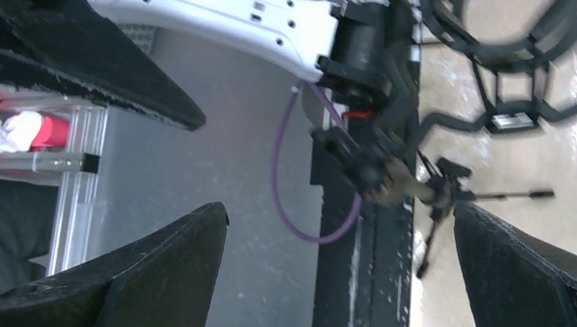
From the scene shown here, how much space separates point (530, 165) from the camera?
40.5 cm

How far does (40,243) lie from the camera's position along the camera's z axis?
0.774m

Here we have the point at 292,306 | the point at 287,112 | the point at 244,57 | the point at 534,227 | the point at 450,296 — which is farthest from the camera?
the point at 244,57

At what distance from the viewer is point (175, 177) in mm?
633

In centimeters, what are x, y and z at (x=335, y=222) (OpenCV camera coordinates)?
(5.6, 6.9, 49.6)

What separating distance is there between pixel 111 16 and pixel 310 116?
0.251 metres

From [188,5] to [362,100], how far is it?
0.168 metres

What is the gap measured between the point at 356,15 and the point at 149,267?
0.316 metres

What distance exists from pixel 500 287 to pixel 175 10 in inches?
12.86

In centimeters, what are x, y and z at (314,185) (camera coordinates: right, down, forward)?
(3.3, 2.7, 51.9)

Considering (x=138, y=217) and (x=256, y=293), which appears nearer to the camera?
(x=256, y=293)

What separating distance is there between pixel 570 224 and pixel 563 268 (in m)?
0.370

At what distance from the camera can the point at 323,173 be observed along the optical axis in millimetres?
515

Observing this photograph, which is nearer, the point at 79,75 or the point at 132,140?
the point at 79,75

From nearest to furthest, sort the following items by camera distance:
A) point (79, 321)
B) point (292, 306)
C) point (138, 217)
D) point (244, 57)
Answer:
point (79, 321) < point (292, 306) < point (244, 57) < point (138, 217)

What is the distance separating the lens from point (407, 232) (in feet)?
1.503

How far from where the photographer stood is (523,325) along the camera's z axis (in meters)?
0.087

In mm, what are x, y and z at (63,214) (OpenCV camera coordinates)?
(-361, 83, 733)

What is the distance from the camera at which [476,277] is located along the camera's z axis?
11.8 cm

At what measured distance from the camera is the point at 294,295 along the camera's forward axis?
51.1 cm

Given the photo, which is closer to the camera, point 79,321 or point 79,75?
point 79,321

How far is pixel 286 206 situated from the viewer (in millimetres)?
535

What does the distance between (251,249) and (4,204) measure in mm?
488
